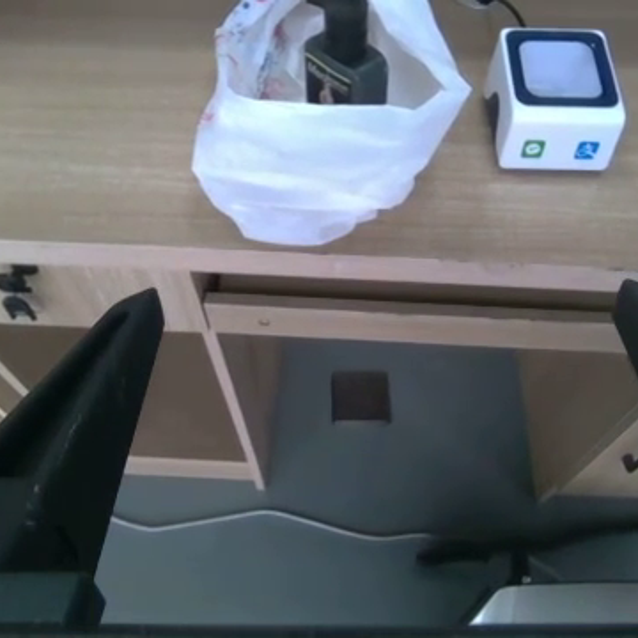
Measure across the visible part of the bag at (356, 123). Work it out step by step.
True size: about 17.5 cm
Edges: (201, 123), (451, 123)
Size in pixels = 451 - 201 = 250 px
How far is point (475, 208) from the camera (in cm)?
46.4
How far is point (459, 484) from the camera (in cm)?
104.6
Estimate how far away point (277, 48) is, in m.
0.567
